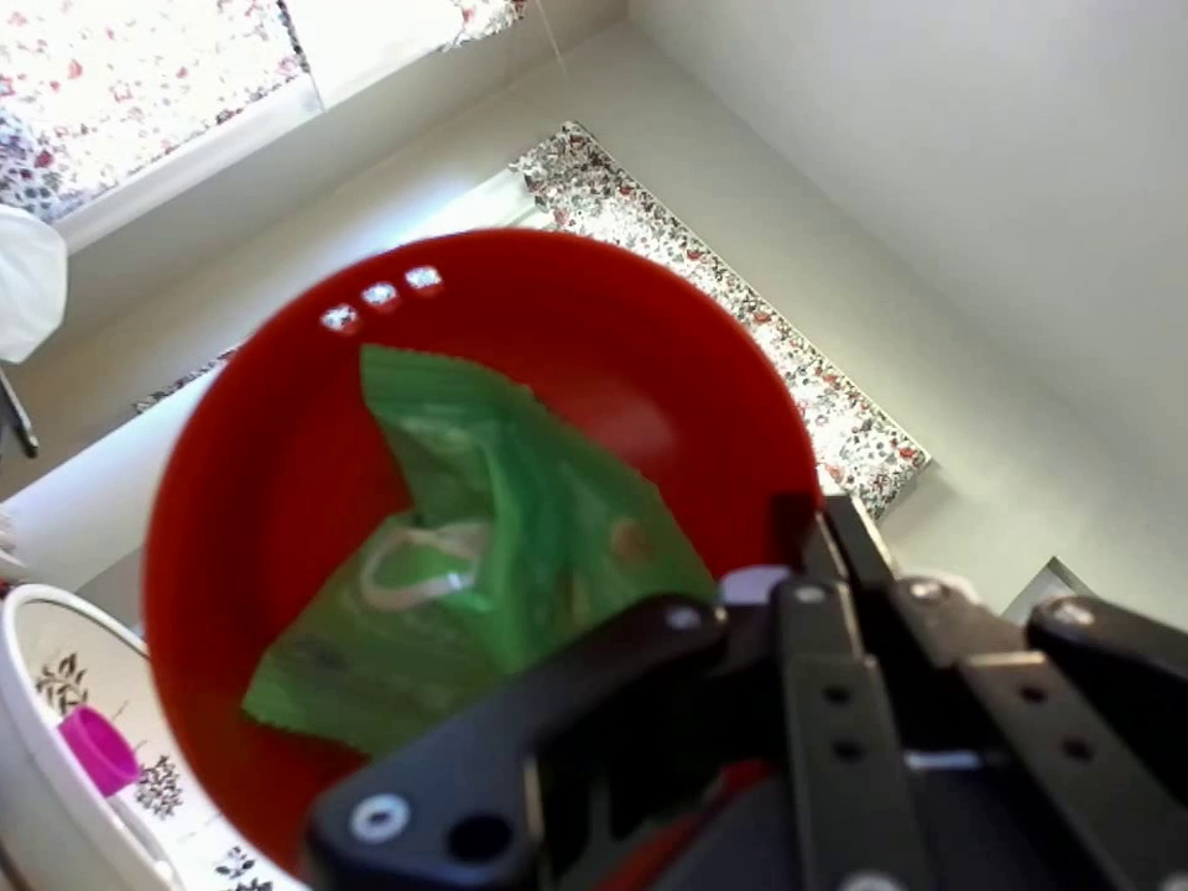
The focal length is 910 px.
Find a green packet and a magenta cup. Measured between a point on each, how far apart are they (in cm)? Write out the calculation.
Green packet: pixel (363, 651), depth ≈ 16.5 cm
Magenta cup: pixel (99, 746), depth ≈ 57.1 cm
Offset in the image plane ≈ 33.3 cm
Depth offset = 57.1 - 16.5 = 40.6 cm
Straight-line distance = √(offset in the image plane² + depth offset²) = √(33.3² + 40.6²) = 52.5 cm
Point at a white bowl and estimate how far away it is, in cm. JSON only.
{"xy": [61, 657], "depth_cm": 60.6}
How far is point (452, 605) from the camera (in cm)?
16.1
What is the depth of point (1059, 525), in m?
2.223
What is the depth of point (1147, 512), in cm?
225.0
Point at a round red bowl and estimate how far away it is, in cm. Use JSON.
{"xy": [550, 307], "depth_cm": 19.0}
